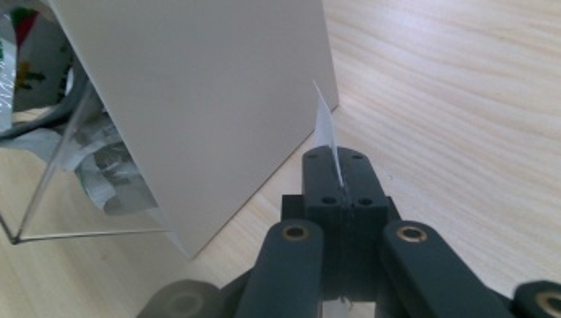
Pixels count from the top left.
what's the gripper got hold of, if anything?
It's holding a thin, white, paper-like piece between its fingertips.
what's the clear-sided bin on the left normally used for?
Holding loose items or trash
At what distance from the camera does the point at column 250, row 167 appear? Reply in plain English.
Roughly 18.5 cm.
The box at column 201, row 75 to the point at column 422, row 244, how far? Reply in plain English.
Roughly 10.1 cm.
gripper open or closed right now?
The gripper is closed, with its fingertips pressed together.
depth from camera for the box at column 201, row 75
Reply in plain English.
The camera is 13.5 cm from the box at column 201, row 75.
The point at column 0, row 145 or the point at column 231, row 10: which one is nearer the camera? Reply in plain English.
The point at column 231, row 10 is closest.
